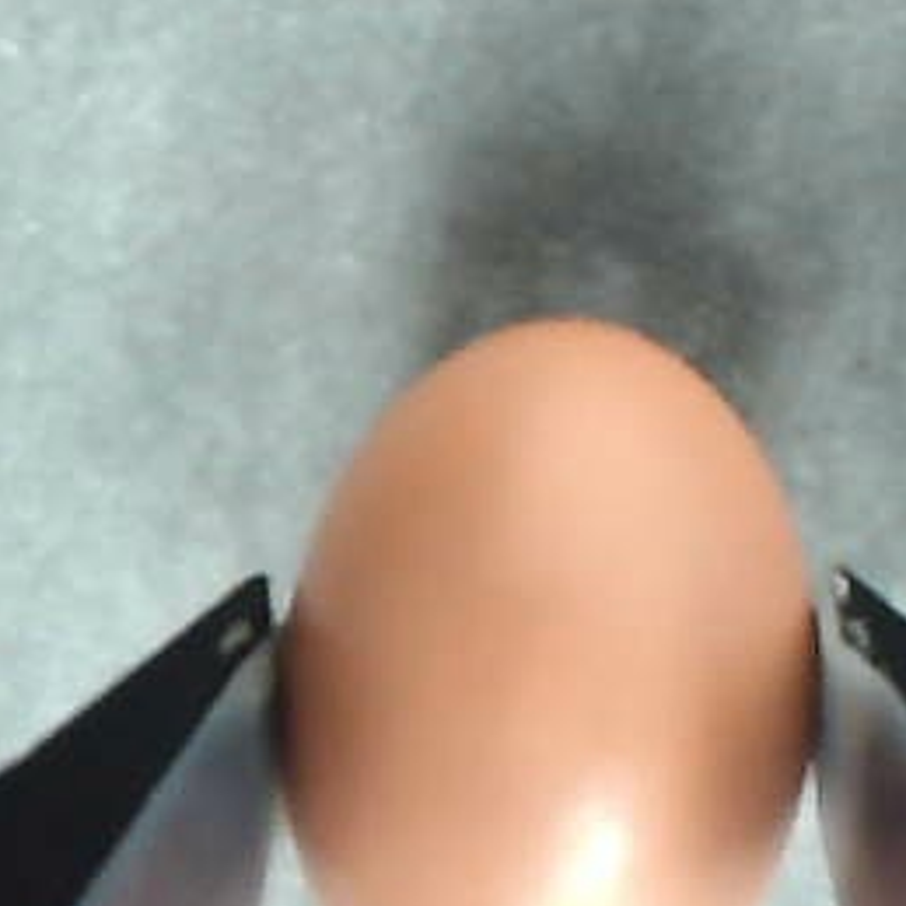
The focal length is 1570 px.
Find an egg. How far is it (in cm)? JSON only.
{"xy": [547, 641], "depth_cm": 10.6}
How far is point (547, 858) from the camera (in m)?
0.103
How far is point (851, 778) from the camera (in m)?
0.115
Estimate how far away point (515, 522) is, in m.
0.110
